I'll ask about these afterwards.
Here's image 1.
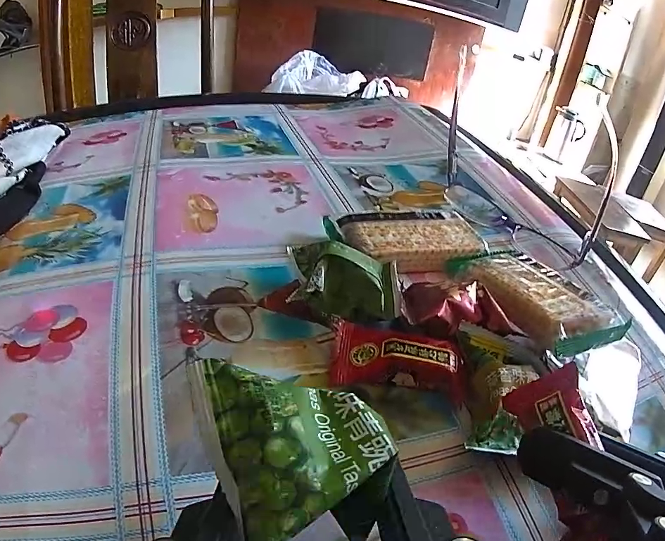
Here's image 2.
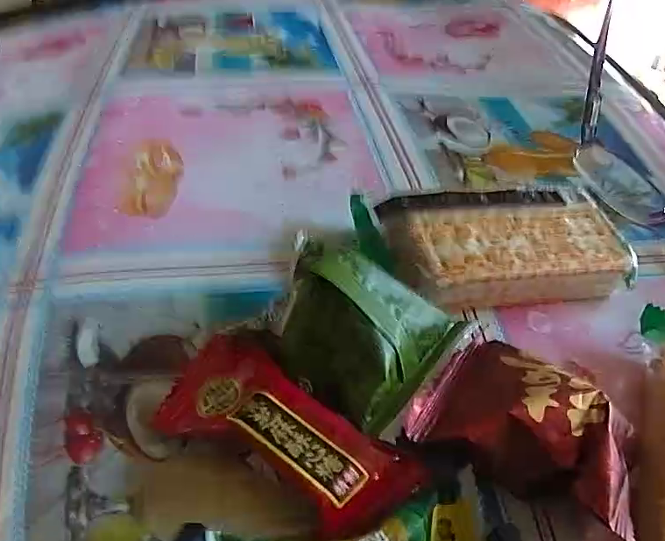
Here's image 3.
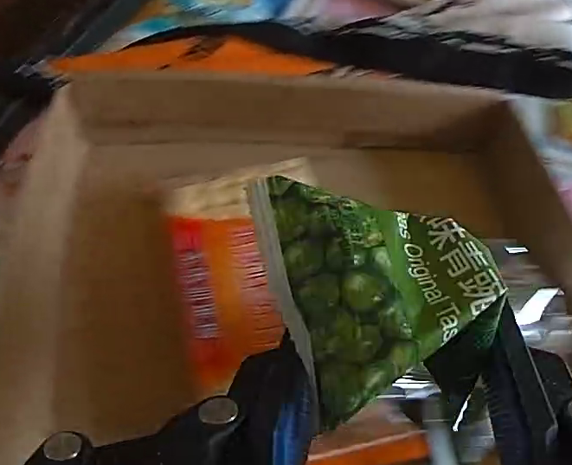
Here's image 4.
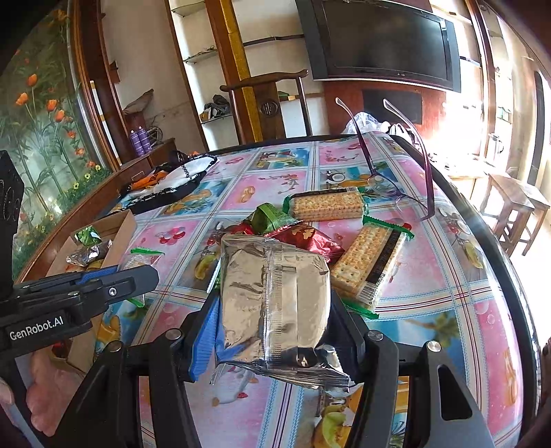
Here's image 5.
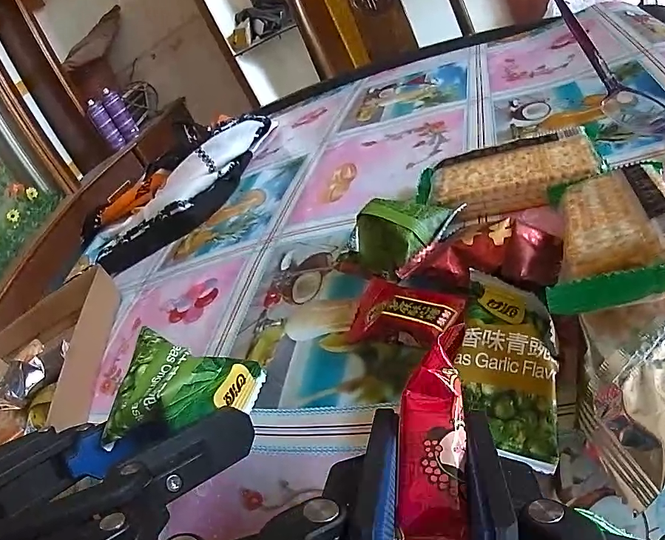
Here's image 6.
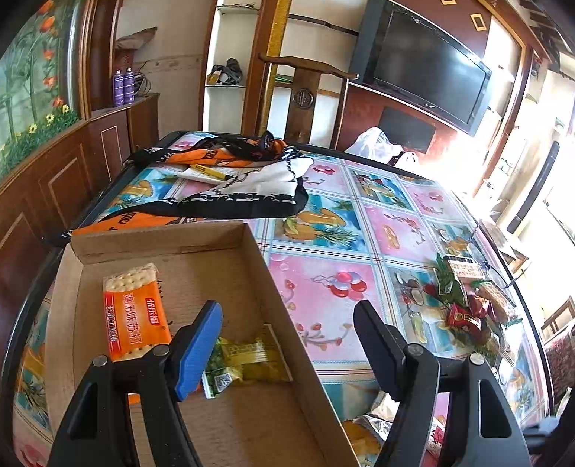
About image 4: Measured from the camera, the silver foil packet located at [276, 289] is 0.106m away.
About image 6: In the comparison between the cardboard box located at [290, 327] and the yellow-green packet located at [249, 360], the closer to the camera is the yellow-green packet.
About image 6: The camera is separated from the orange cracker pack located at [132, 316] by 0.142m.
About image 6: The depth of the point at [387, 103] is 1.304m.
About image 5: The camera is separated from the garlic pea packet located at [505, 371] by 0.136m.
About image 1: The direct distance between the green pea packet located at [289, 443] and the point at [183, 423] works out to 0.092m.
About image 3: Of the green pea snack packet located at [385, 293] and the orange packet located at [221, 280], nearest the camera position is the green pea snack packet.
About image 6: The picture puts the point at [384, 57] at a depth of 0.988m.
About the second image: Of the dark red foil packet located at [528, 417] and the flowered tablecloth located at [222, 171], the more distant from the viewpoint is the flowered tablecloth.
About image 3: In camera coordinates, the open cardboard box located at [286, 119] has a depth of 0.231m.
